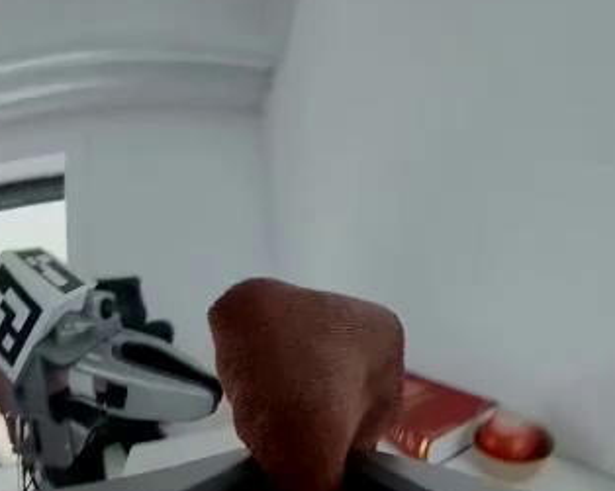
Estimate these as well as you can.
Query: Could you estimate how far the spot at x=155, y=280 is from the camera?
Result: The camera is 143.6 centimeters from the spot at x=155, y=280.
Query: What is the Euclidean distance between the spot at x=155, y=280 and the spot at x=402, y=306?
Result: Straight line: 128.0 centimeters.
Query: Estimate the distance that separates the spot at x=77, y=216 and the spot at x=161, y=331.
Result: Estimated: 96.1 centimeters.
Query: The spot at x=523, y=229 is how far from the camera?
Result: Maybe 37.8 centimeters.
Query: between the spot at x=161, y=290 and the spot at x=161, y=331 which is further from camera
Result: The spot at x=161, y=290 is the more distant one.
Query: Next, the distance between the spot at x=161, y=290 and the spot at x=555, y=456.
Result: Looks like 162.1 centimeters.
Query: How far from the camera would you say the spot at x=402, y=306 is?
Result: It's roughly 63.8 centimeters from the lens.
